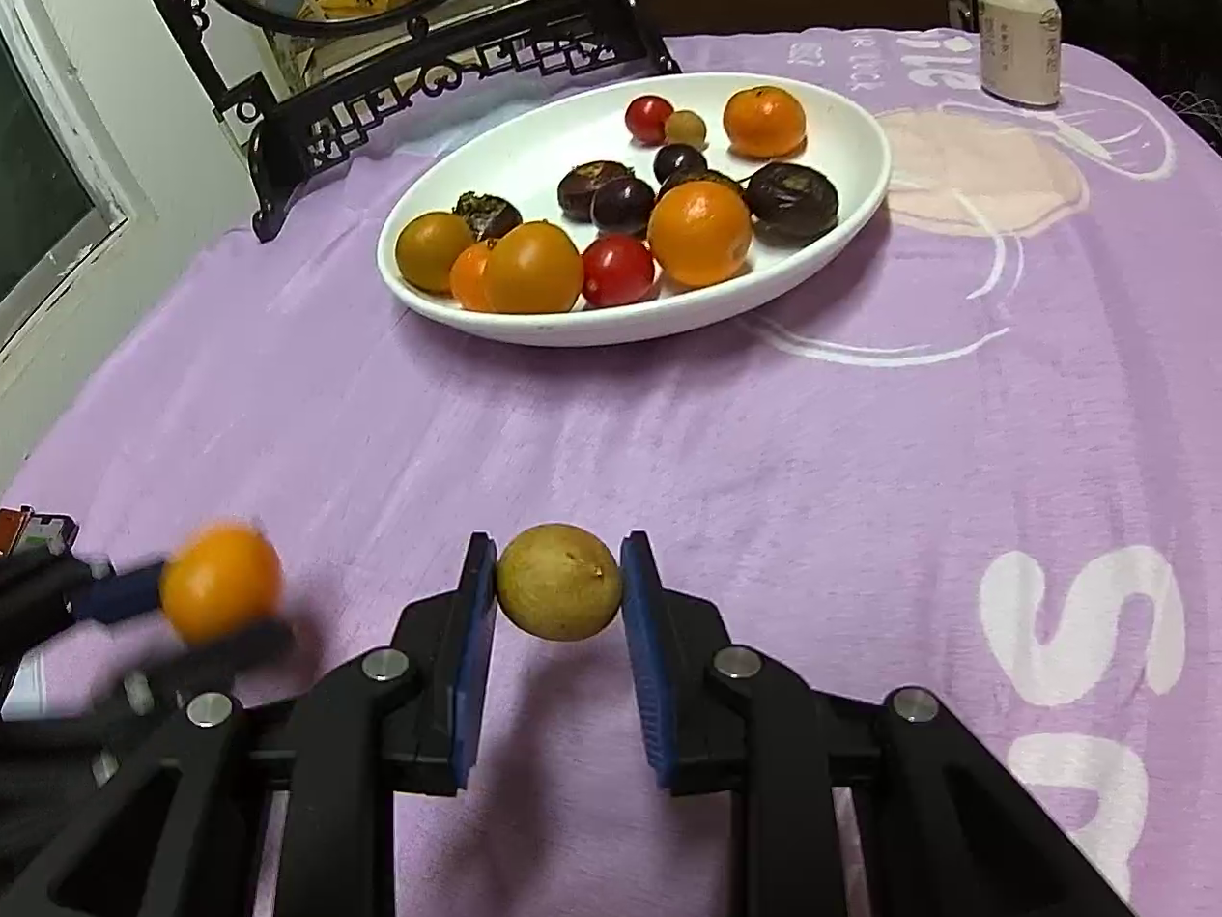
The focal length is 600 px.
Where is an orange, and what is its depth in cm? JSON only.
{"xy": [702, 225], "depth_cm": 20.6}
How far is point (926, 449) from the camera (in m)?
0.16
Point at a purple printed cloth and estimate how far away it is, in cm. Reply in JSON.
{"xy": [1030, 461], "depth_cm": 14.1}
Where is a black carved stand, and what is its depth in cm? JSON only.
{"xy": [589, 25], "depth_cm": 44.5}
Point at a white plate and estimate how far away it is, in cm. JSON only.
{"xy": [520, 159], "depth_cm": 35.7}
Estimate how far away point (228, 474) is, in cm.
25.2
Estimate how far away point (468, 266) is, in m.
0.24
